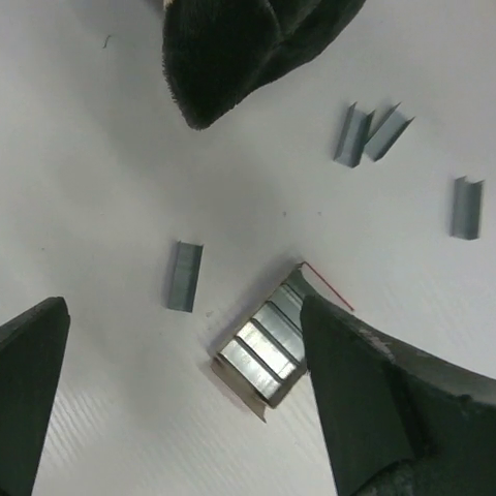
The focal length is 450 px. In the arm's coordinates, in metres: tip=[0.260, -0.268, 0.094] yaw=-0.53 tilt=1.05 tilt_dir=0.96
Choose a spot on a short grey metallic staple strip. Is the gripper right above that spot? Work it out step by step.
Short grey metallic staple strip: at (187, 266)
Going straight down, the gripper lands at: (165, 311)
Gap right in the image ~ 0.012 m
Gap up in the image ~ 0.023 m
Image right, in the arm's axes = (cos(yaw), sin(yaw)) = (cos(-0.53), sin(-0.53)) = (0.863, -0.506)
Image up, in the arm's axes = (-sin(yaw), cos(yaw)) = (0.506, 0.863)
Move = gap right * image right + gap up * image up = 0.012 * (0.863, -0.506) + 0.023 * (0.506, 0.863) = (0.022, 0.014) m
New position = tip + move = (0.260, -0.268) + (0.022, 0.014) = (0.282, -0.254) m
Distance to move = sqrt(0.022**2 + 0.014**2) = 0.026 m
Lined up (within 0.02 m)? 0.026 >= 0.02, so no
